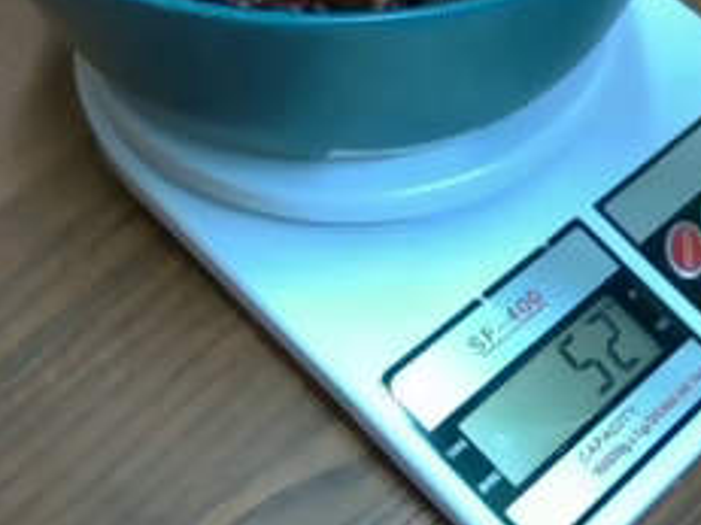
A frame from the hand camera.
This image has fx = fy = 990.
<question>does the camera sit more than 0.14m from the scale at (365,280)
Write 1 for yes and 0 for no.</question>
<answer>1</answer>
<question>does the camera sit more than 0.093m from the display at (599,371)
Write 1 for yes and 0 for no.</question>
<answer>1</answer>
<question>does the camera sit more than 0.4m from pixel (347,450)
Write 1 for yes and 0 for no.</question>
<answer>0</answer>
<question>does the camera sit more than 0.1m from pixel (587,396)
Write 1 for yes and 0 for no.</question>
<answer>1</answer>
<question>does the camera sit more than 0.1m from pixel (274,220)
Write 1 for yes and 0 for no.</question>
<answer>1</answer>
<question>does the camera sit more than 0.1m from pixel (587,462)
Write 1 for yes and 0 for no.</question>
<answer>1</answer>
